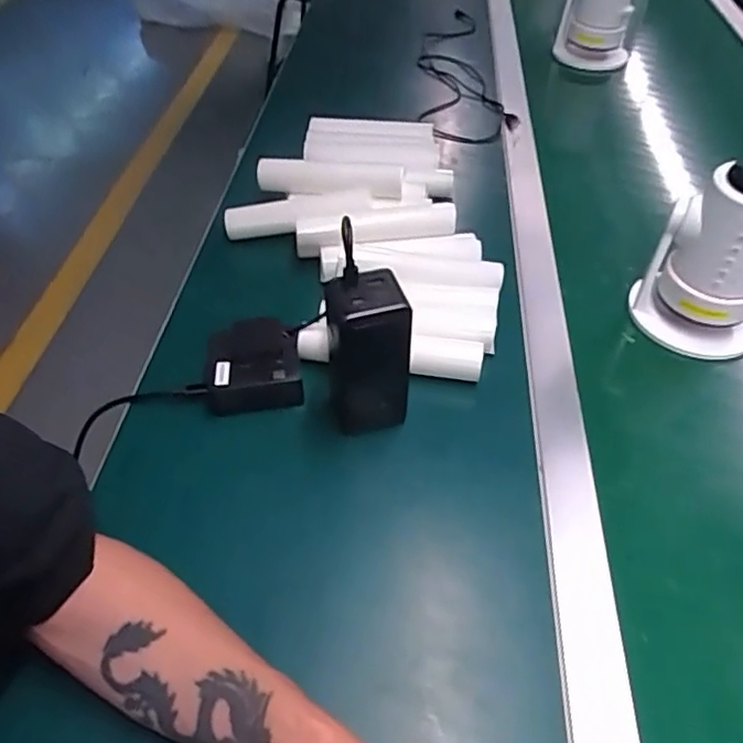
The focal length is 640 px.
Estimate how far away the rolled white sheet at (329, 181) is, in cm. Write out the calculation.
Opposite edges: (256, 174), (403, 182)
Physical size ≈ 16.9 cm
Size in pixels = √((403 − 256)² + (182 − 174)²) = 147 px
Distance from the camera = focal length × physical size / size in pixels = 640 × 16.9 / 147 = 73.6 cm
